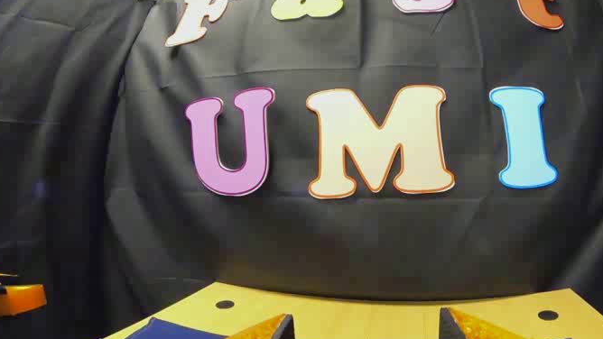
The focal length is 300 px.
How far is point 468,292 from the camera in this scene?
21.61 inches

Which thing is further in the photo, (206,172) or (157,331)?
(206,172)

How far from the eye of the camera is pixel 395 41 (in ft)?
2.107

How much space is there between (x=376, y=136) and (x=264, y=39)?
0.451 metres

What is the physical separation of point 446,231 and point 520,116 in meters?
0.366

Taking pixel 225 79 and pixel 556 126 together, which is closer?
pixel 556 126

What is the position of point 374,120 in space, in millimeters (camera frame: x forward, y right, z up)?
(633, 161, 128)

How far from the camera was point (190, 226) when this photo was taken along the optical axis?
2.437 feet

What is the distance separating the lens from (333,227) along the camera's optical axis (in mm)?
636

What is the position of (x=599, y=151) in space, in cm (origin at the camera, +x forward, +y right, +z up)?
(44.5, 74.9, 7.5)

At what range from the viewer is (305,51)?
69.9 centimetres

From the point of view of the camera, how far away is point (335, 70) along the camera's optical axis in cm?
67.2

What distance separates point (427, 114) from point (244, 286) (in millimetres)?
670

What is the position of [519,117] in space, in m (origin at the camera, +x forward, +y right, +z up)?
(0.534, 0.502, 0.154)

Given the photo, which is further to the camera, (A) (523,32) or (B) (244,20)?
(B) (244,20)

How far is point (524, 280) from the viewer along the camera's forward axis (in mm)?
506

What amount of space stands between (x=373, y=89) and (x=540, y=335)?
2.391 ft

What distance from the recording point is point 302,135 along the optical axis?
66.8 centimetres

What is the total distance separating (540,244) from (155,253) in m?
1.069

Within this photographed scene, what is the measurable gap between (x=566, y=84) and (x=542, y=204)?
0.389 metres

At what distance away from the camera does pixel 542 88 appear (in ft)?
1.707
